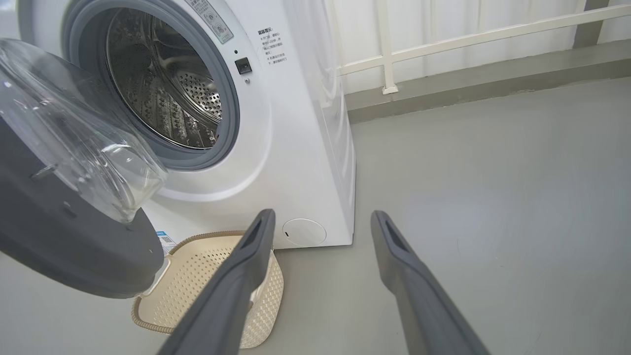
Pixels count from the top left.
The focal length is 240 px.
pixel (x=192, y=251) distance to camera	0.59 metres
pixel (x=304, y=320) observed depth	0.48 metres
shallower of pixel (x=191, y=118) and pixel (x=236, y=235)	Pixel (x=236, y=235)
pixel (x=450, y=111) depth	0.99 metres
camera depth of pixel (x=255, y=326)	0.41 metres
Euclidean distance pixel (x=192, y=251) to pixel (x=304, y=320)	0.32 metres
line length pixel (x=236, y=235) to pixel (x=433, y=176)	0.57 metres
